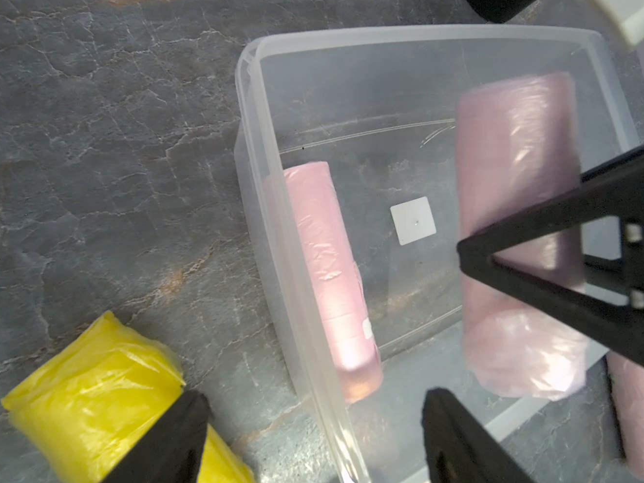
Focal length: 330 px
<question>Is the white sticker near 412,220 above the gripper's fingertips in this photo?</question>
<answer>Yes.</answer>
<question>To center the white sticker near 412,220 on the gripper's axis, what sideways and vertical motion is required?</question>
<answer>8.6 cm to the right, then 3.4 cm down.</answer>
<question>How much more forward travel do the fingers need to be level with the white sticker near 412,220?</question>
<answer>18.1 cm.</answer>
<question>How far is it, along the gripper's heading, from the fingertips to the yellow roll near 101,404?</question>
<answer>2.7 cm.</answer>
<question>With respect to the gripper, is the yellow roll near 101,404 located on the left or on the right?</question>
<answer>Left.</answer>
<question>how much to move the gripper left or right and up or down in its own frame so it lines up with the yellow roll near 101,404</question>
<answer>8.6 cm to the left, then 3.7 cm down.</answer>
